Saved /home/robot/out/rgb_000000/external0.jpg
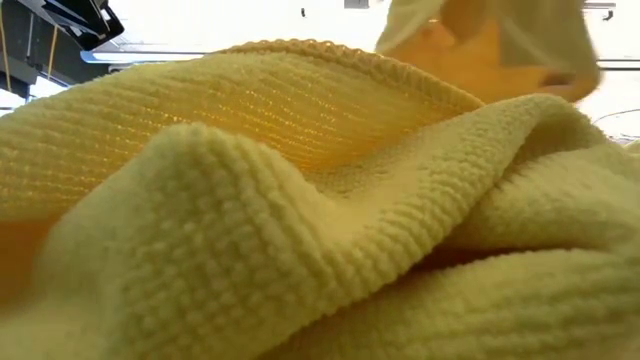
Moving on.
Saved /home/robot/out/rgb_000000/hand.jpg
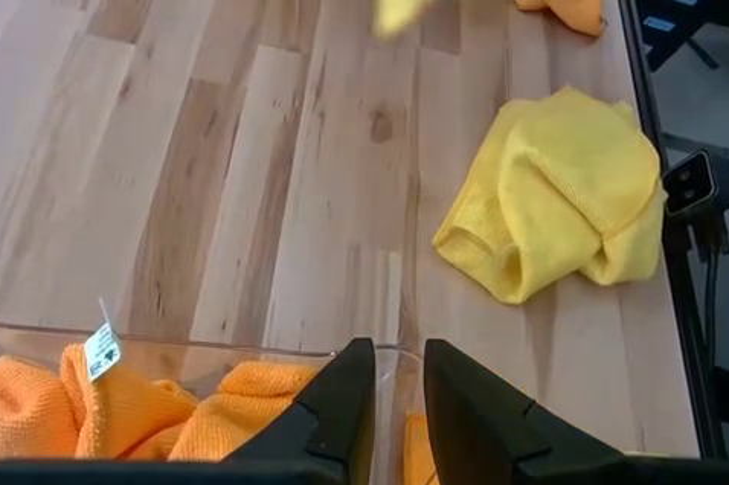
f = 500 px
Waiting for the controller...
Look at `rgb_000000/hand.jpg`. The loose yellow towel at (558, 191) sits 36.3 cm from the camera.
